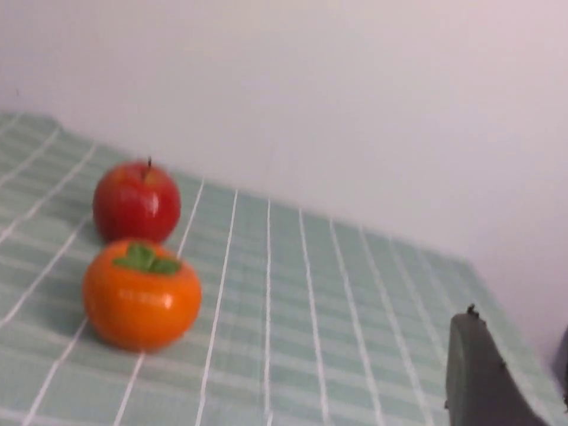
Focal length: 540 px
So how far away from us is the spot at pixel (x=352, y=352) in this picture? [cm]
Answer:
Maybe 47.2 cm.
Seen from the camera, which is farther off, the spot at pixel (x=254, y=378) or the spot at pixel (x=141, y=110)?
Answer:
Probably the spot at pixel (x=141, y=110).
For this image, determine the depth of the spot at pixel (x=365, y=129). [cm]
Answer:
73.3 cm or so.
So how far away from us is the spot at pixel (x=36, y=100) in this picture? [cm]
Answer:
Depth: 71.3 cm.
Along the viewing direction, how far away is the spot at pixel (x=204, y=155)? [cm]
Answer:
Roughly 75.0 cm.
